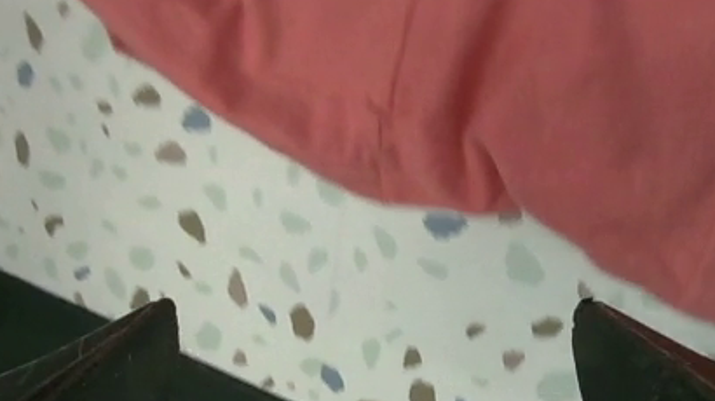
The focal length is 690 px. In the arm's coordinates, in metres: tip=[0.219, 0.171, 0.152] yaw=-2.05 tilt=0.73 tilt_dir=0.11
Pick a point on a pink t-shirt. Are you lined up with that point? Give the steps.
Pink t-shirt: at (578, 16)
Spot straight below the gripper: (535, 191)
Error right in the picture ≈ 0.011 m
Error up in the picture ≈ 0.065 m
Picture right, in the arm's axes = (cos(yaw), sin(yaw)) = (cos(-2.05), sin(-2.05)) = (-0.461, -0.887)
Picture up, in the arm's axes = (-sin(yaw), cos(yaw)) = (0.887, -0.461)
Move = error right · picture right + error up · picture up = 0.011 · (-0.461, -0.887) + 0.065 · (0.887, -0.461) = (0.053, -0.040) m
New position = tip + move = (0.219, 0.171) + (0.053, -0.040) = (0.272, 0.131) m
Distance to move = √(0.053² + (-0.040)²) = 0.066 m
Lined up (within 0.02 m)? 0.066 ≥ 0.02, so no
